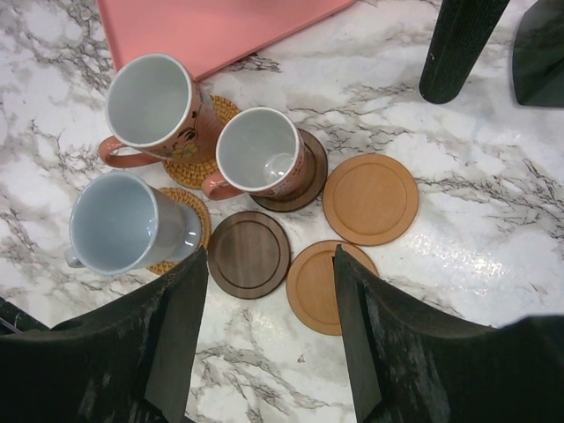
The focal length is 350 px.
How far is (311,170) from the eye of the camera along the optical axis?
35.0cm

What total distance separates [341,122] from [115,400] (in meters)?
0.329

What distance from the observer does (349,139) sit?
352 millimetres

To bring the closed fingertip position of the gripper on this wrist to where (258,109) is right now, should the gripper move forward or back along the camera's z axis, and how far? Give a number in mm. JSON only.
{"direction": "forward", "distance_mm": 126}

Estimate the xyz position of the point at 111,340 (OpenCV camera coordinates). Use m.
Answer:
(-0.034, 0.025, 0.067)

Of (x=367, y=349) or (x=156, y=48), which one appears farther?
(x=156, y=48)

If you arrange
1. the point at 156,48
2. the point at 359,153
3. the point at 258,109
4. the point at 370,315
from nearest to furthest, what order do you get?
the point at 370,315
the point at 258,109
the point at 359,153
the point at 156,48

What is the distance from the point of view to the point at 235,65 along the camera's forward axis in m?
0.393

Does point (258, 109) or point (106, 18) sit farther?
point (106, 18)

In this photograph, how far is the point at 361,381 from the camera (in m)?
0.097

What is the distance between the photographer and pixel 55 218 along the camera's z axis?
42.6 centimetres

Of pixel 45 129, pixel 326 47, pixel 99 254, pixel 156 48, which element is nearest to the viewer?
pixel 99 254

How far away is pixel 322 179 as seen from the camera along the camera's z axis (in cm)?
34.6

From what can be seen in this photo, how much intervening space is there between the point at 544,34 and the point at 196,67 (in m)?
0.340

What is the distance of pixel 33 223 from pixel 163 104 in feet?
0.832

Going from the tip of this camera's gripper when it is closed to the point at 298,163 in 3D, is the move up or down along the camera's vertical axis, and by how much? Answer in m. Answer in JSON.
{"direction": "up", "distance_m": 0.058}

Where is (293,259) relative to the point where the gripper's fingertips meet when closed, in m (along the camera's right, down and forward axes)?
(0.016, 0.027, 0.199)

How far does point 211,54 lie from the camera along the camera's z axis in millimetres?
399

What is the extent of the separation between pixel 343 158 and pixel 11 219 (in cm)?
42.8

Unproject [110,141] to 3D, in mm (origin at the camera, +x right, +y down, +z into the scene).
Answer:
(-156, -65, 309)

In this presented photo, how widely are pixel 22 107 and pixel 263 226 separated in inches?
15.07

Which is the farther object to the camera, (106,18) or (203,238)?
(106,18)

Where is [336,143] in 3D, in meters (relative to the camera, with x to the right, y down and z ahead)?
(0.053, -0.072, 0.355)

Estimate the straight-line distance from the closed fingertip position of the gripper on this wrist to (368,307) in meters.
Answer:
0.067

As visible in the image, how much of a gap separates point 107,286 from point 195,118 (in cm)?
23.8

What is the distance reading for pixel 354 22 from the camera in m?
0.366

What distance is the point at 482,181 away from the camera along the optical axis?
31.8 centimetres
